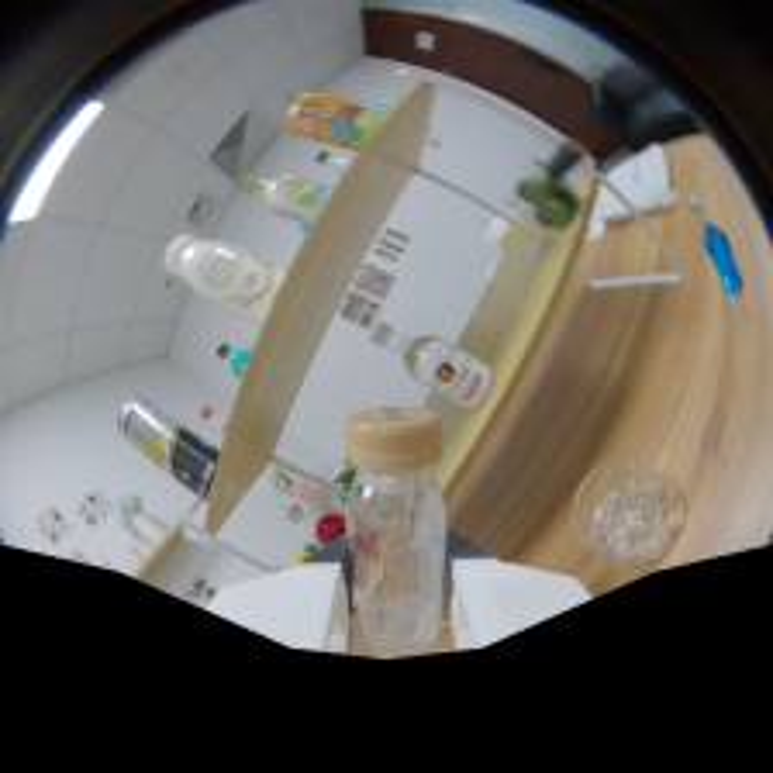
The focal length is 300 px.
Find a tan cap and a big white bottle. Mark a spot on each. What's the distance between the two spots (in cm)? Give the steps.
Tan cap: pixel (381, 439), depth ≈ 8.8 cm
Big white bottle: pixel (222, 270), depth ≈ 20.4 cm
Offset in the image plane ≈ 17.1 cm
Depth offset = 20.4 - 8.8 = 11.6 cm
Total distance = √(offset in the image plane² + depth offset²) = √(17.1² + 11.6²) = 20.7 cm
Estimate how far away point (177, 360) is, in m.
2.070
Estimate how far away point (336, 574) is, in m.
0.085
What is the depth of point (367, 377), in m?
2.086
